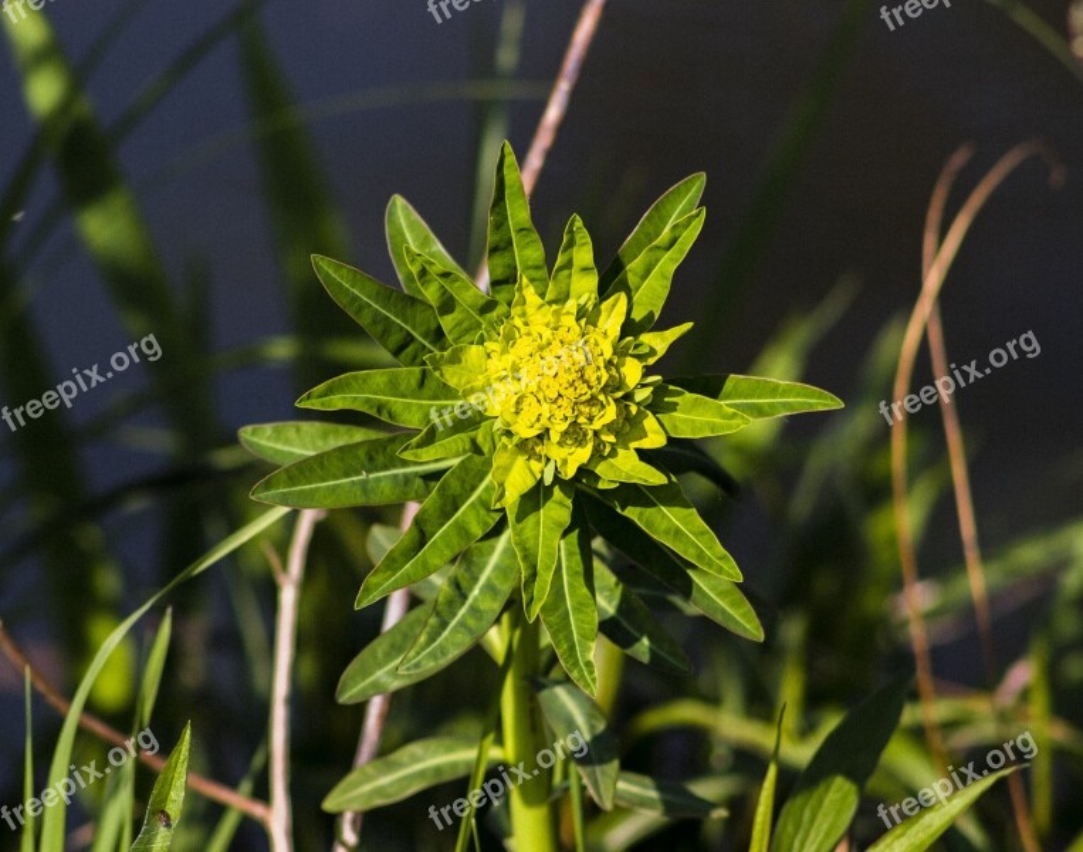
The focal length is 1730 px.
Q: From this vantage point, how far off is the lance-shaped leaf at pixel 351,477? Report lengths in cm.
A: It's about 38 centimeters away.
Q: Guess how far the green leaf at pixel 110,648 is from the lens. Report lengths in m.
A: It's roughly 0.42 meters from the lens.
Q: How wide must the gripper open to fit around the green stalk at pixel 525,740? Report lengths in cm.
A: Close to 1 centimeter.
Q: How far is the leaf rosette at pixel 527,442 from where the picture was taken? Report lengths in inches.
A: The camera is 15 inches from the leaf rosette at pixel 527,442.
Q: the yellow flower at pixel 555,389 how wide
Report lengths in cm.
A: That'd be about 4 centimeters.
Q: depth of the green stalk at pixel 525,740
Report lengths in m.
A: Around 0.43 meters.
